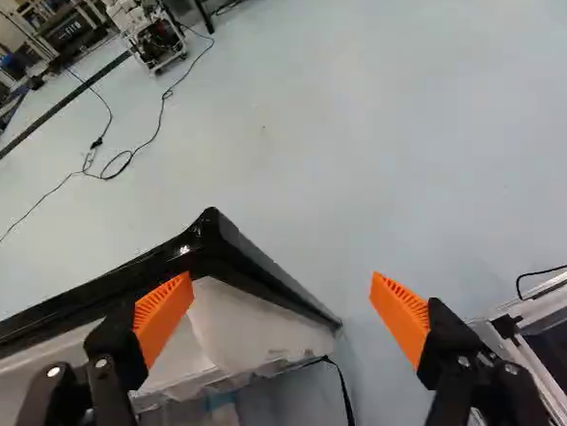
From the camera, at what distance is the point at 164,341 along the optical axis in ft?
0.444

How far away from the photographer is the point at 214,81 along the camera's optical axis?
2073 mm

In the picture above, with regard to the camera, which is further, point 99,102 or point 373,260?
point 99,102

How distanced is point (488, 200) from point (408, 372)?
2.294 feet

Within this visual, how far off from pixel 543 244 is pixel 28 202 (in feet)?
11.865

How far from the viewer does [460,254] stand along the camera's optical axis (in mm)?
814

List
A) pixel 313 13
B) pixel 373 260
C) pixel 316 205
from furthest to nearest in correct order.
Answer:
pixel 313 13 > pixel 316 205 > pixel 373 260

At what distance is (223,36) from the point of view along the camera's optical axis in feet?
8.241

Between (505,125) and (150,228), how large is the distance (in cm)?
188.9

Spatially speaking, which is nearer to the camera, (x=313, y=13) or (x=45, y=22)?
(x=313, y=13)

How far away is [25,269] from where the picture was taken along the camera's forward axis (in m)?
1.641

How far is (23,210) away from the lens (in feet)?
6.922

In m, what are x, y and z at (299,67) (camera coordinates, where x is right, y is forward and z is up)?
(0.117, 1.753, 1.073)

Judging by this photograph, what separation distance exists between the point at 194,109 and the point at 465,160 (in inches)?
74.95

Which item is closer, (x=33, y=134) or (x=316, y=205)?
(x=316, y=205)

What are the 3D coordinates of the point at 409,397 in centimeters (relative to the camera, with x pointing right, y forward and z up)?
(38.3, 65.8, -56.1)

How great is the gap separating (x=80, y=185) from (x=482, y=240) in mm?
2731

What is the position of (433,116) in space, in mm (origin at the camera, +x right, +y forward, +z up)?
(735, 1146, 471)

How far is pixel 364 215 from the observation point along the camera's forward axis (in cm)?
100.9

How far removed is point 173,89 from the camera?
89.39 inches

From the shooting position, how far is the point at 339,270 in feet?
3.032

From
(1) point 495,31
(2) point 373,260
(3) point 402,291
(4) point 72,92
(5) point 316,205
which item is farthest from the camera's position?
(4) point 72,92

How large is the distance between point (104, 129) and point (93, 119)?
1.446 feet
